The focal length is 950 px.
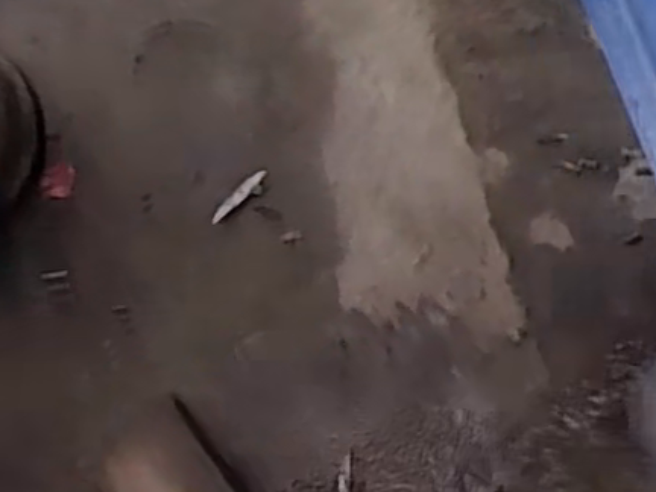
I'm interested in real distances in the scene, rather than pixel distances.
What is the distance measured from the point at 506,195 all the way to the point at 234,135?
1.428 feet

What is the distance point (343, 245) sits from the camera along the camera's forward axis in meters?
1.47

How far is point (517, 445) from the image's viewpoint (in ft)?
4.45

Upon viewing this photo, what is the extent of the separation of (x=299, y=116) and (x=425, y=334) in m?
0.39

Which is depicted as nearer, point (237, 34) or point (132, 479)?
point (132, 479)

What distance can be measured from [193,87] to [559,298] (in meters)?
0.66

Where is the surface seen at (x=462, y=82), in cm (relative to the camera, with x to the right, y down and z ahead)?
(21.5, -26.2, 150.3)

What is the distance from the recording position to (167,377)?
1406mm

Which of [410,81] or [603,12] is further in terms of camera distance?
[410,81]

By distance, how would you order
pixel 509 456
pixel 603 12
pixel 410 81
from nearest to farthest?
pixel 603 12 → pixel 509 456 → pixel 410 81

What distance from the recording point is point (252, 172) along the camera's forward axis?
147.7 centimetres

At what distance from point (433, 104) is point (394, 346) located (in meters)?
0.39

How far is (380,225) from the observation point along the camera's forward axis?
146.4 centimetres

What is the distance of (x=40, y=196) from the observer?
1528 millimetres

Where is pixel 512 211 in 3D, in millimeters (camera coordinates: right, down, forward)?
(285, -52, 1448)

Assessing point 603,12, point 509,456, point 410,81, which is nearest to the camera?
point 603,12

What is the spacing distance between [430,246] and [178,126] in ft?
1.45

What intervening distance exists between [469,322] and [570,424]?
20.7 centimetres

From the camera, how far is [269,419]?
4.702 ft

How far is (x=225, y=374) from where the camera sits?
4.702ft

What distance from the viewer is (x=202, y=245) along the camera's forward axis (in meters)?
1.45

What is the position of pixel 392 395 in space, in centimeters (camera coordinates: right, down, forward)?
(9.7, 22.2, 142.2)
